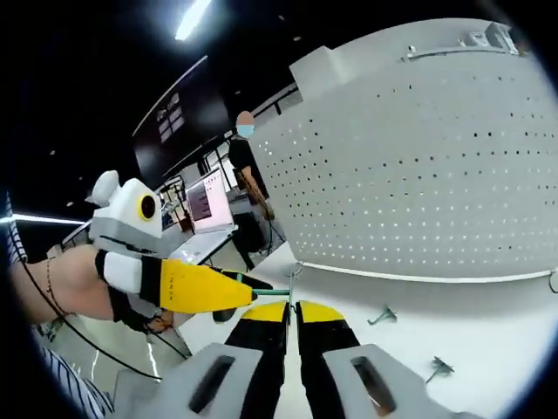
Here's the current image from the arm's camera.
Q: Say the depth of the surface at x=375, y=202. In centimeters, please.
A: 28.8
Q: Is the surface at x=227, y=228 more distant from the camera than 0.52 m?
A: yes
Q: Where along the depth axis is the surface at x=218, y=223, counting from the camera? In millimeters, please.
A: 729
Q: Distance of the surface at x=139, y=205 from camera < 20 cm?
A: yes
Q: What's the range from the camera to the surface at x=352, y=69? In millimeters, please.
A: 1996
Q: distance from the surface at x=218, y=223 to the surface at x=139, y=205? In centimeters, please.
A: 62.6
